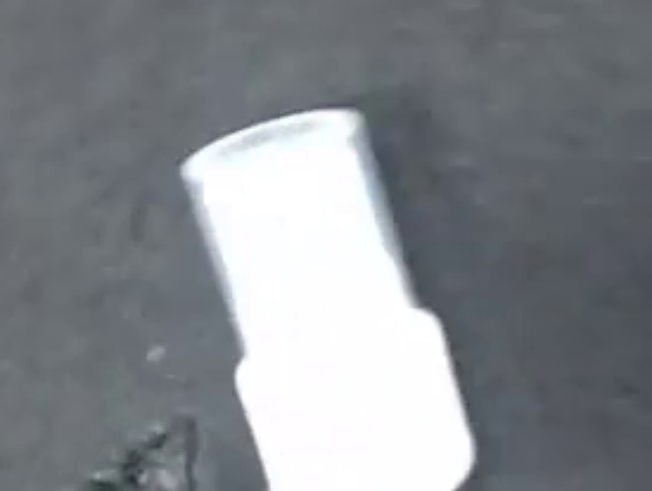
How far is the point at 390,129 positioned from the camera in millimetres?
124

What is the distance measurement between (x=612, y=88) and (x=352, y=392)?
4.7 cm

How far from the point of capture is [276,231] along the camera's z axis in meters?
0.128

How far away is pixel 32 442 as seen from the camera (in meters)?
0.137

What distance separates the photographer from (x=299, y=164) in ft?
0.411

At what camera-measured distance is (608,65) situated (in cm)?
12.3

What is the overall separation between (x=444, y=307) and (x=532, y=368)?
0.014 meters

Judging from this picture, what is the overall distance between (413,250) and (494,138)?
16 millimetres

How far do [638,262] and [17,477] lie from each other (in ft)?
0.275

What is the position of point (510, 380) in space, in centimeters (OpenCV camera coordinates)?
(2.4, 1.7, 13.6)

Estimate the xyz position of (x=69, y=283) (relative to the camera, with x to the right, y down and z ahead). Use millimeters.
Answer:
(-31, 5, 130)

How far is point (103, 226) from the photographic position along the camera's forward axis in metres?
0.127

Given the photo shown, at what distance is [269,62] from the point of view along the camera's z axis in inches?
4.77

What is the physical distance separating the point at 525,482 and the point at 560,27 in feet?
0.194

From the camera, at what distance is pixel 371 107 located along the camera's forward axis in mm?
123

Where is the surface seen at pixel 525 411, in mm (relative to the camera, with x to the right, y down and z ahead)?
(26, 21, 138)

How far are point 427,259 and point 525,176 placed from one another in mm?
15

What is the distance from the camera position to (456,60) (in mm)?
122
